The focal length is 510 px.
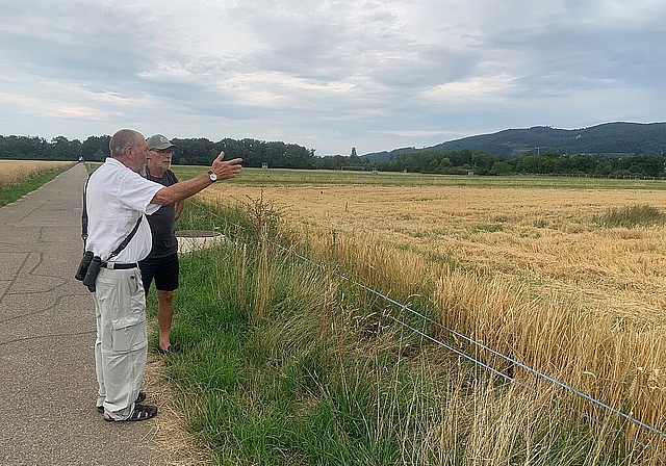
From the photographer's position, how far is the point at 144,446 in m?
3.15

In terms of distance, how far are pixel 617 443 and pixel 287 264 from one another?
4.20m

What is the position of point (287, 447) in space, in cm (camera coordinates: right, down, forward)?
(-27, 126, 297)

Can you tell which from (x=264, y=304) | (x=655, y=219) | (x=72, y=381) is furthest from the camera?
(x=655, y=219)

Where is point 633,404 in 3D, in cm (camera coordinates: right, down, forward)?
(170, 97, 287)

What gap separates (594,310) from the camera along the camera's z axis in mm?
4930

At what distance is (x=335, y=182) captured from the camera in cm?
6228

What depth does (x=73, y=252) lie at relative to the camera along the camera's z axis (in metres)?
10.1

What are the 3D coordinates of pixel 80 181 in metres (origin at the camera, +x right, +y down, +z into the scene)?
(-21.73, -4.43, 43.66)

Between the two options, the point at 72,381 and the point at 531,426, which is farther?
the point at 72,381

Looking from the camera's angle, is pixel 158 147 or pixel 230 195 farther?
pixel 230 195

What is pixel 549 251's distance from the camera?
11414 mm

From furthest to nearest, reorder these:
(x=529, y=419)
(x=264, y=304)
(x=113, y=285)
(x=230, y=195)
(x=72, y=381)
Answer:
(x=230, y=195) > (x=264, y=304) > (x=72, y=381) > (x=113, y=285) > (x=529, y=419)

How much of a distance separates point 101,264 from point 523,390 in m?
2.85

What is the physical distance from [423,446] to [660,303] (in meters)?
5.80

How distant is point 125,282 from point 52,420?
1.08m

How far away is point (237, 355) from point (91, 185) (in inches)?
70.7

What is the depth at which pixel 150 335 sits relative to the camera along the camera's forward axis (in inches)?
200

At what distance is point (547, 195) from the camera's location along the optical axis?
131 feet

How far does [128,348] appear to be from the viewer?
3486mm

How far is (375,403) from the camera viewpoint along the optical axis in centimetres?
327

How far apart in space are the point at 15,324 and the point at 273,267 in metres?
2.88

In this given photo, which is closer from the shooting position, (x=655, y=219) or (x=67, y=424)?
(x=67, y=424)
